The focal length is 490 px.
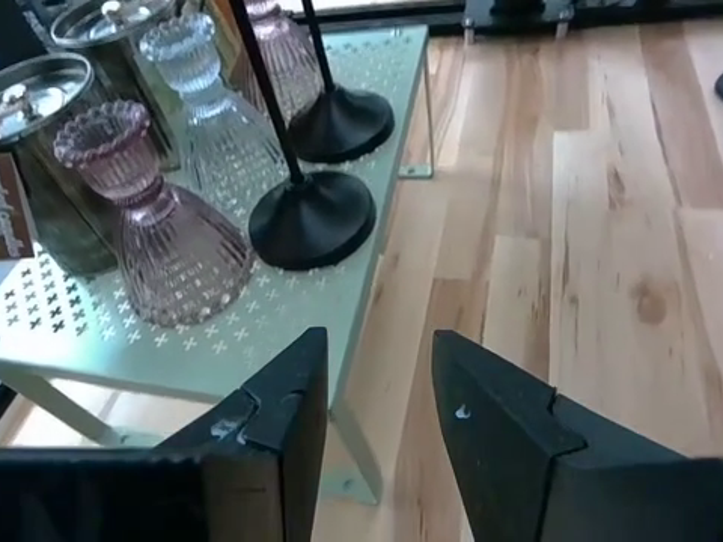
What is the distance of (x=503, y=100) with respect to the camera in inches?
21.56

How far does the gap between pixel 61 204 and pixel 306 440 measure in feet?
0.703

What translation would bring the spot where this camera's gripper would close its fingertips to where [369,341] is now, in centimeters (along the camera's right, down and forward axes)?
(0.2, 3.4, 26.8)

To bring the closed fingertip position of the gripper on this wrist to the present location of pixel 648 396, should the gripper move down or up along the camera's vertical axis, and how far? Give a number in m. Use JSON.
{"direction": "down", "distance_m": 0.060}

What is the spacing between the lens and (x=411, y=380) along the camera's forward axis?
0.350m

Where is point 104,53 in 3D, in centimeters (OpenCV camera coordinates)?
(-14.1, -12.0, 26.0)

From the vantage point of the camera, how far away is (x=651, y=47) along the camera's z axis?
56.4 cm

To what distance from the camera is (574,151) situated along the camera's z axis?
18.67 inches

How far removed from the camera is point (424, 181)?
0.484 m

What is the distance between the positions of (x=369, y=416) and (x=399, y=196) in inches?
8.78

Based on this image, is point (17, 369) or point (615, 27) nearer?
point (17, 369)

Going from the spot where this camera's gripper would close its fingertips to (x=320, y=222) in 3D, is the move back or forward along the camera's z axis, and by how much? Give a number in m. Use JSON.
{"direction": "forward", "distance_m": 0.136}

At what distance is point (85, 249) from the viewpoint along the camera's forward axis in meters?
0.254

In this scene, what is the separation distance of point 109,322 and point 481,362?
218 mm

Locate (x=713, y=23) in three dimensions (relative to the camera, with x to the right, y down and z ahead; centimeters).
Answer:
(39.8, -28.1, 57.4)

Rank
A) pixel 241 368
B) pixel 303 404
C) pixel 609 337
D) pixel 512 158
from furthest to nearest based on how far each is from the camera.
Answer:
1. pixel 512 158
2. pixel 609 337
3. pixel 241 368
4. pixel 303 404

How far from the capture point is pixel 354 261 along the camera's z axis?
0.245 metres

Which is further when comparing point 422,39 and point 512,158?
point 512,158

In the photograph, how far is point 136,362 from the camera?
226mm

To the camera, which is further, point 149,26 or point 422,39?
point 422,39

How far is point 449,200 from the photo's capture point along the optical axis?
0.461 m

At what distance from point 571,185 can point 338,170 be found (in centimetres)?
25.4

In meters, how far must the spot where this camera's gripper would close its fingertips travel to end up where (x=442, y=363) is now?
0.017

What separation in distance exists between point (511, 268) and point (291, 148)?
0.773ft

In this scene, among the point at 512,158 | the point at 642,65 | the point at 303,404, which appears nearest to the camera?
the point at 303,404

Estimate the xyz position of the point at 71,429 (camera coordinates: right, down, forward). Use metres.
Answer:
(-0.224, 0.123, 0.362)

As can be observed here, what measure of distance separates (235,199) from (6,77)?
0.423 ft
